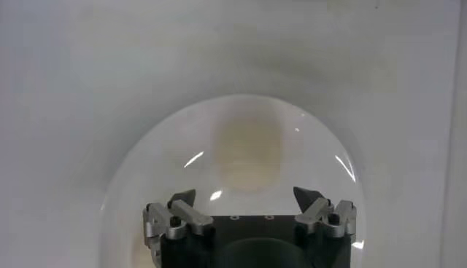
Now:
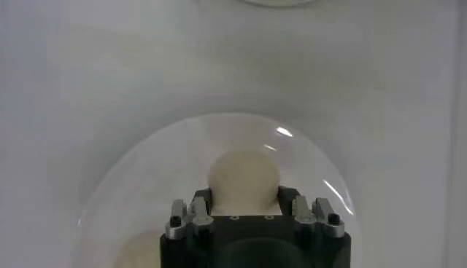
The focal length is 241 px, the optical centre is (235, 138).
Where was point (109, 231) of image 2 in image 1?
[136, 196]
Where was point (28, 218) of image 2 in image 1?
[65, 183]
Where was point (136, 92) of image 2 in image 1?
[161, 72]
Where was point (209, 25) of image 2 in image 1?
[227, 13]
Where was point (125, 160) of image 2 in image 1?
[151, 133]
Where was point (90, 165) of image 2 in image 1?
[120, 137]
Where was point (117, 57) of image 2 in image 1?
[144, 40]
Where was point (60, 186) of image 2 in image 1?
[93, 155]
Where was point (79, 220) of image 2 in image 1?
[109, 186]
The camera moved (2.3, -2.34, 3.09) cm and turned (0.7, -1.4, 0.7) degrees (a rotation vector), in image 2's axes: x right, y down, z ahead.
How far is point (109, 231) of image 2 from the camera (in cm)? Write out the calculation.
Match in image 1: (136, 196)
Lens distortion: small
Corrected for the turn = (136, 196) rotated by (-0.7, 1.4, -0.7) degrees = (143, 200)
Disparity in x = 143 − 109 = 34 px
Pixels from centre = 143 − 235 = -92 px
Depth = (focal length × move right − pixels from centre × move ahead) ÷ disparity = (241 × 2.3 − (-92) × 3.09) ÷ 34 = (554.3 − (-284.28)) ÷ 34 = 838.58 ÷ 34 = 24.7 cm
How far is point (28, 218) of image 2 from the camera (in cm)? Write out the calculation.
Match in image 1: (65, 183)
Lens distortion: small
Corrected for the turn = (65, 183) rotated by (-0.7, 1.4, -0.7) degrees = (74, 187)
Disparity in x = 74 − 28 = 46 px
Pixels from centre = 74 − 235 = -161 px
Depth = (focal length × move right − pixels from centre × move ahead) ÷ disparity = (241 × 2.3 − (-161) × 3.09) ÷ 46 = (554.3 − (-497.49)) ÷ 46 = 1051.79 ÷ 46 = 22.9 cm
